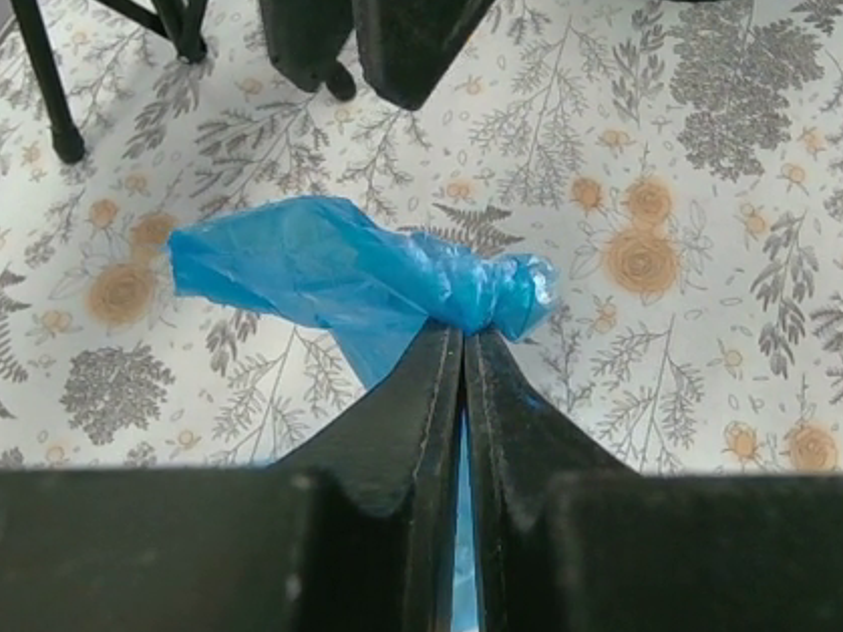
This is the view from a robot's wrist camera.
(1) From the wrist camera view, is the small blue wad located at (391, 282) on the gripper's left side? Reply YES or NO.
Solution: YES
